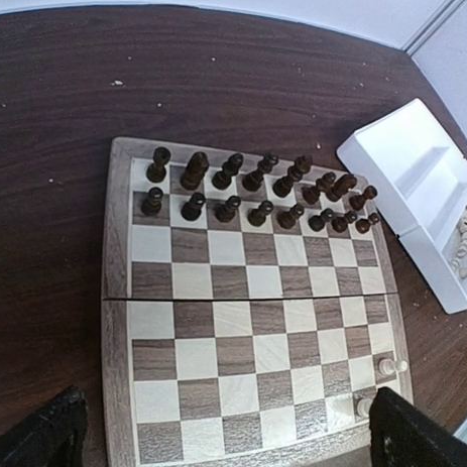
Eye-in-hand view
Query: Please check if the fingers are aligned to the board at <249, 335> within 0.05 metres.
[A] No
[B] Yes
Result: [A] No
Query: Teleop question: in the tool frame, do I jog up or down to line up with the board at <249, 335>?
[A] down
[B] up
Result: [A] down
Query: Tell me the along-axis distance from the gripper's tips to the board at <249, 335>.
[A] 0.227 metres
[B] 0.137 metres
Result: [B] 0.137 metres
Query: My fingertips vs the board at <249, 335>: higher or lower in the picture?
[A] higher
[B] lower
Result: [B] lower
